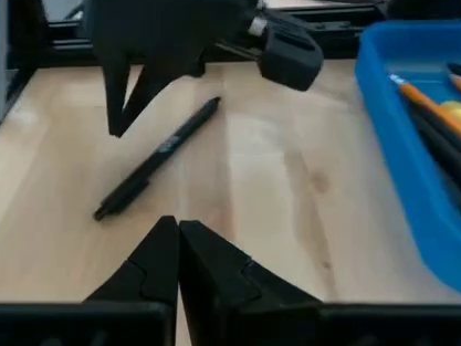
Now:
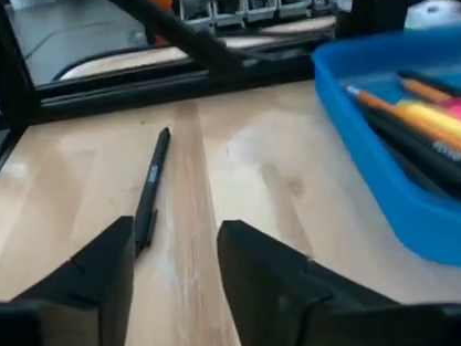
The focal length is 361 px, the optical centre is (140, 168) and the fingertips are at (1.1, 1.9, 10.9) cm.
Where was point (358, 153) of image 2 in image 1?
[393, 154]
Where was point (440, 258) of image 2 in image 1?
out of view
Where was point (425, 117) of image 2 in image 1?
out of view
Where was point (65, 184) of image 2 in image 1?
[77, 139]
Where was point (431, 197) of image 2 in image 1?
out of view
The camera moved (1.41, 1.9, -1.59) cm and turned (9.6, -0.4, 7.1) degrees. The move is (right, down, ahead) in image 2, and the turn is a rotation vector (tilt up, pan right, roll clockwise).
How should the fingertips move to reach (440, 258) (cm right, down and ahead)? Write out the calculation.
Match in image 1: out of view, so can't triangulate
Estimated depth ≈ 16.0 cm
Right of the camera ≈ 13.5 cm
Down from the camera ≈ 4.0 cm
From the fingertips = (right, down, depth) - fingertips = (13.5, 4.0, 16.0) - (1.1, 1.9, 10.9) = (12.4, 2.1, 5.1) cm
Would the fingertips close on that exact spot? no
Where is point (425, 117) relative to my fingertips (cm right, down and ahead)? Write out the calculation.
Match in image 1: out of view, so can't triangulate
Estimated depth ≈ 23.7 cm
Right of the camera ≈ 19.0 cm
Down from the camera ≈ -3.4 cm
From the fingertips = (right, down, depth) - fingertips = (19.0, -3.4, 23.7) - (1.1, 1.9, 10.9) = (17.9, -5.3, 12.8) cm
Would the fingertips close on that exact spot? no
